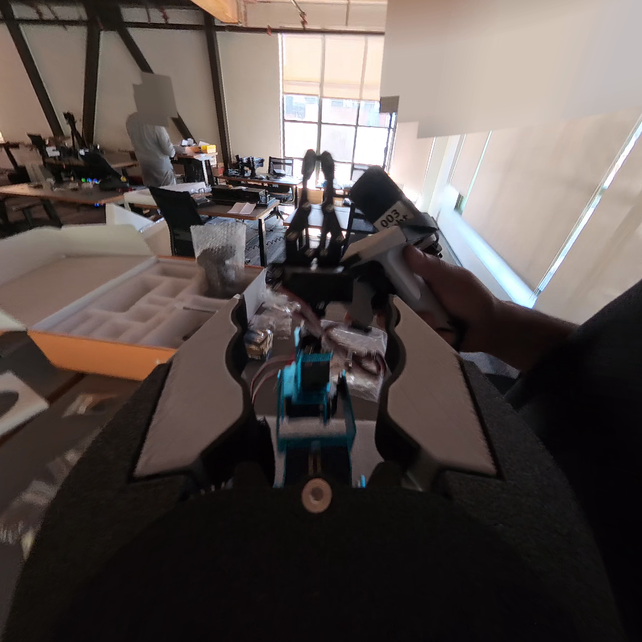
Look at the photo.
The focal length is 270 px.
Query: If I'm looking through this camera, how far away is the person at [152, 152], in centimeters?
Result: 296.8 centimeters or so.
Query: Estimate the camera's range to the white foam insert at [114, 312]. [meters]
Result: The depth is 0.517 meters.
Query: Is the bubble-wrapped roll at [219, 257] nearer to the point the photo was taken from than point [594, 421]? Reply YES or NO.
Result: NO
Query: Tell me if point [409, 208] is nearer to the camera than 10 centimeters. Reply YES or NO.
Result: NO
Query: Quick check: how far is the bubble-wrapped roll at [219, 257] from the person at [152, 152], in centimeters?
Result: I'd say 330.5 centimeters.
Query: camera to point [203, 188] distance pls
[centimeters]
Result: Looks like 296.0 centimeters.
